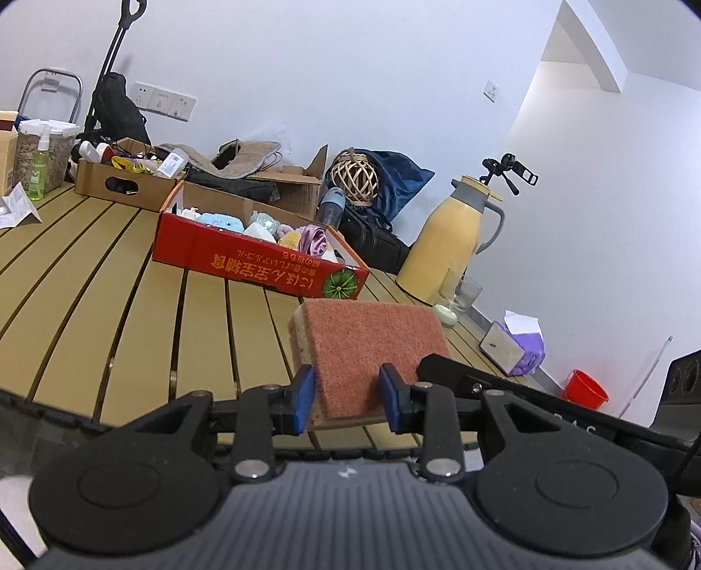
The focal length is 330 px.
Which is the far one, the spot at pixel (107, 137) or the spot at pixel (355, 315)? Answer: The spot at pixel (107, 137)
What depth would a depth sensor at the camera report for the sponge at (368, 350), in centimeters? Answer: 17.3 centimetres
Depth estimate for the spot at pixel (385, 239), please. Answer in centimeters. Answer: 104.5 centimetres
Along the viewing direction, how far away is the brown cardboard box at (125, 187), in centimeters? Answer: 48.1 centimetres
